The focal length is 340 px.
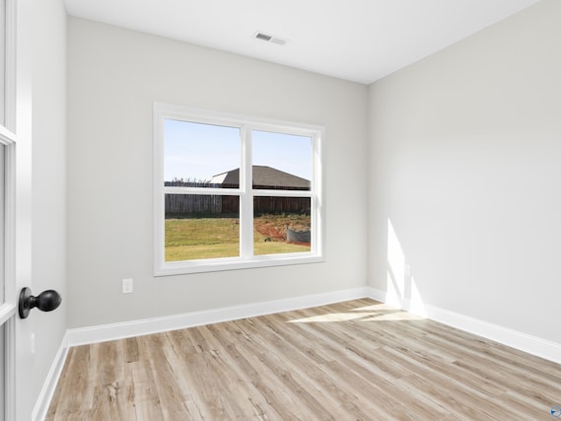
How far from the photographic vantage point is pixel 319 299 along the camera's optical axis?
3.95m

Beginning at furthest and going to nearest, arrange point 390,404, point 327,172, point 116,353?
point 327,172 > point 116,353 > point 390,404

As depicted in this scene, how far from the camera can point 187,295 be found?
10.6 feet

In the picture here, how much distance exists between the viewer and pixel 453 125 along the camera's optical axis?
330 centimetres

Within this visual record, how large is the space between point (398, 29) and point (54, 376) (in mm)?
3755

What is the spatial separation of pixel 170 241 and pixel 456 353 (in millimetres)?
2644

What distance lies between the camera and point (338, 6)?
106 inches

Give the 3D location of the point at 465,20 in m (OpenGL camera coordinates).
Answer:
(1.56, 1.61, -2.88)

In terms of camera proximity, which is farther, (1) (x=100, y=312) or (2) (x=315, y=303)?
(2) (x=315, y=303)

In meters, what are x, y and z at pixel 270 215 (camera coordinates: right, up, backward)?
(-0.11, -0.06, -3.79)

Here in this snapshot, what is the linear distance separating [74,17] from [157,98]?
860 mm

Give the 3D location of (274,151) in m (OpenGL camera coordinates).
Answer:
(-0.07, 0.67, -3.81)

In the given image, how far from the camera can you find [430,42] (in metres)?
3.25

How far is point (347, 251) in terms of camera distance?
4175 millimetres

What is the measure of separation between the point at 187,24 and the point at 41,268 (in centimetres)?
226

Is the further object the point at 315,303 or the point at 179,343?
the point at 315,303

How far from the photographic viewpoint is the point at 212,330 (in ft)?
10.2

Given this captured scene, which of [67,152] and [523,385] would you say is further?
[67,152]

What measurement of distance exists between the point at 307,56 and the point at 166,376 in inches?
125

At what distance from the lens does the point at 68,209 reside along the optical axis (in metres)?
2.73

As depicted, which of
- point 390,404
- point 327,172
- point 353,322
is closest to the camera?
point 390,404

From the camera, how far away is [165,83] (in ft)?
10.2

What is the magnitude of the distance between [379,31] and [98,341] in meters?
3.64
